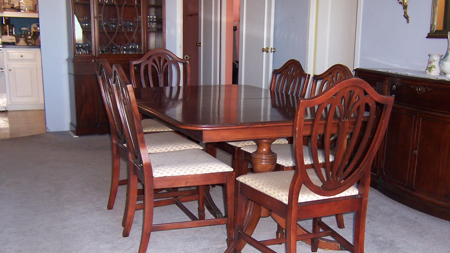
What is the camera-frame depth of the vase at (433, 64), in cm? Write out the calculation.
Opposite edges: (435, 53), (432, 75)
Actual size across the view ≈ 15.0 cm
Size in pixels = √((435 − 432)² + (75 − 53)²) = 22 px
Focal length ≈ 510 px
Depth = focal length × actual size ÷ size in pixels = 510 × 15.0 ÷ 22 = 347.7 cm
